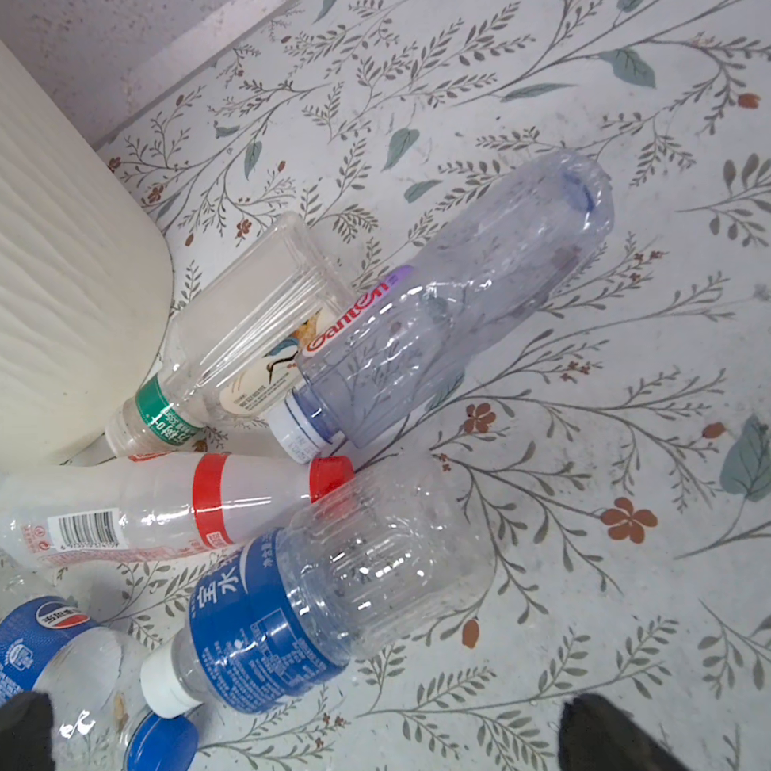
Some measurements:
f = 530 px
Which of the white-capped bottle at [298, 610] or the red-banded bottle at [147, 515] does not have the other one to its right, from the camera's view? The white-capped bottle
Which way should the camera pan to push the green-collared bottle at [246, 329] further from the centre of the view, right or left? Right
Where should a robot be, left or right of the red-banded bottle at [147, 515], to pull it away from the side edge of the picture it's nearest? Right
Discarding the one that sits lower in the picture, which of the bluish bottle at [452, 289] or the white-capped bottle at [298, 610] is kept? The bluish bottle
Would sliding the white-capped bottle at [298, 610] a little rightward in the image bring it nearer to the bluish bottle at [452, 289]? Yes
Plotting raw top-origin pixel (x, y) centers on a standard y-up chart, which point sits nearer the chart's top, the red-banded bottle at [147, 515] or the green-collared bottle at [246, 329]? The red-banded bottle
